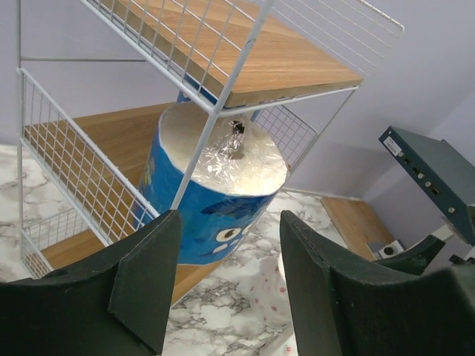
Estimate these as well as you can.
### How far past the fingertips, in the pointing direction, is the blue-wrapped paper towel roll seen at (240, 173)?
5.6 cm

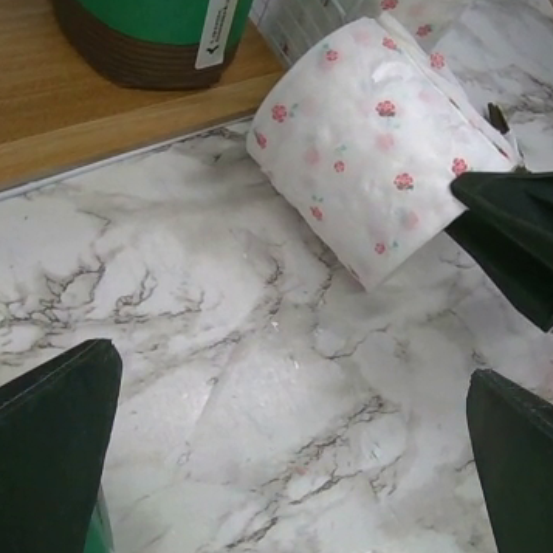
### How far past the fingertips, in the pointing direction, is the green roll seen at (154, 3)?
23.3 cm

